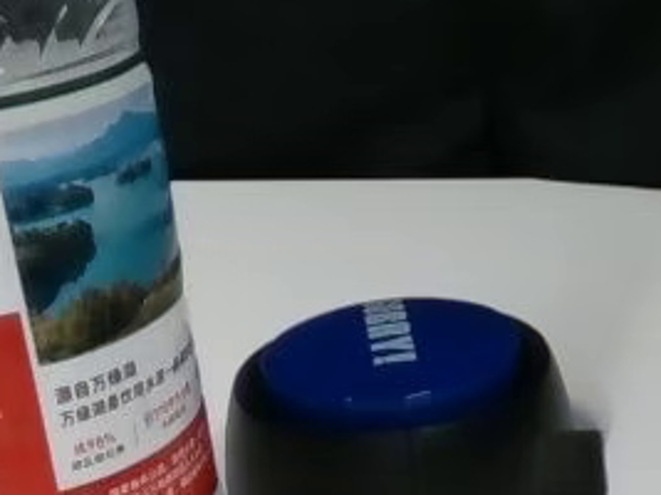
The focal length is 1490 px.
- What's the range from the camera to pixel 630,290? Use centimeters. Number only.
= 48.6
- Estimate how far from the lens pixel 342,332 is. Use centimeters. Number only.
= 38.0
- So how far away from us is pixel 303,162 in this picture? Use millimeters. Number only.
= 653
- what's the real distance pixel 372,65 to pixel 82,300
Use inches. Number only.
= 14.7
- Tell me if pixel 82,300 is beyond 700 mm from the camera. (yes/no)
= No
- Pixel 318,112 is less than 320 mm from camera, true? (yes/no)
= No
